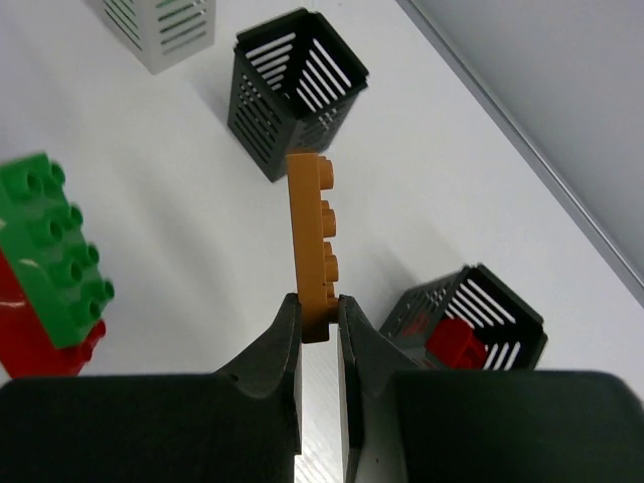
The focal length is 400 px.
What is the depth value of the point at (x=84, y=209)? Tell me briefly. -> Around 32.1 centimeters.
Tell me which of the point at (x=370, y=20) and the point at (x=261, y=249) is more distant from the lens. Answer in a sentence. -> The point at (x=370, y=20) lies farther out.
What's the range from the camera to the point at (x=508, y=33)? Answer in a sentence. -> The camera is 47.8 centimeters from the point at (x=508, y=33).
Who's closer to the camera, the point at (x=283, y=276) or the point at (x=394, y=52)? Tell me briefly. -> Going with the point at (x=283, y=276).
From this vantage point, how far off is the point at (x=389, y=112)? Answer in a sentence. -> I'd say 44.8 centimeters.
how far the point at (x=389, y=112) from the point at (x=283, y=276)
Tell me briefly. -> About 22.9 centimeters, straight-line.
